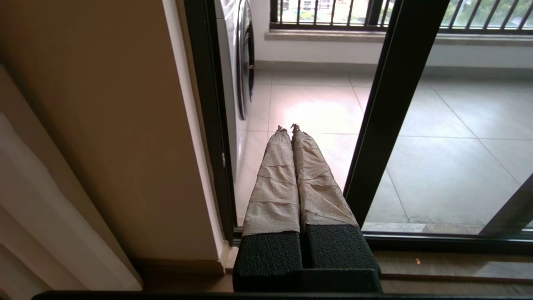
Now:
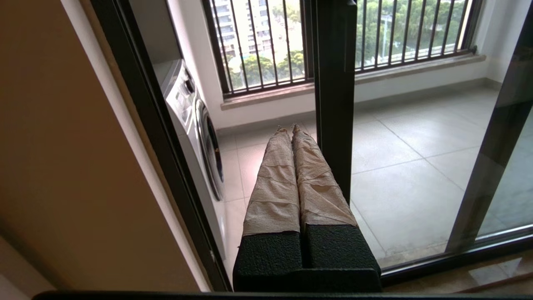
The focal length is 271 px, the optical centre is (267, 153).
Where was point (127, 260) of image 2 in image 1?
[126, 110]
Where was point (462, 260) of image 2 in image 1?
[497, 247]
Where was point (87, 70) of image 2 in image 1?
out of view
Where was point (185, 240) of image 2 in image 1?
[198, 120]
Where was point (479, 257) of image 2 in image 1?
[519, 250]
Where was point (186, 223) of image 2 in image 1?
[203, 100]
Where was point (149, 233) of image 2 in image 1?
[157, 79]
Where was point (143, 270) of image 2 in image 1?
[143, 132]
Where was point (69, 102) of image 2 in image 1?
out of view
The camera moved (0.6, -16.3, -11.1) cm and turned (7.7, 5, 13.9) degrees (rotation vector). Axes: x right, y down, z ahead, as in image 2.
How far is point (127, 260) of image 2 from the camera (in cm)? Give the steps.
Match in image 1: (126, 110)
Lens distortion: small
Without the rotation = (126, 110) rotated by (-7.7, -5, -13.9) degrees = (93, 185)
Disparity in y = 185 − 260 = -75 px
Pixels from centre = 185 − 153 = 32 px
Depth = (focal length × move down − pixels from centre × move ahead) / disparity = (271 × (-16.3) − 32 × (-11.1)) / (-75) = (-4417.3 − (-355.2)) / (-75) = -4062.1 / (-75) = 54.2 cm
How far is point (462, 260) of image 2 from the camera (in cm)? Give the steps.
Match in image 1: (497, 247)
Lens distortion: small
Without the rotation = (497, 247) rotated by (-7.7, -5, -13.9) degrees = (487, 226)
Disparity in y = 226 − 260 = -34 px
Pixels from centre = 226 − 153 = 73 px
Depth = (focal length × move down − pixels from centre × move ahead) / disparity = (271 × (-16.3) − 73 × (-11.1)) / (-34) = (-4417.3 − (-810.3)) / (-34) = -3607 / (-34) = 106.1 cm
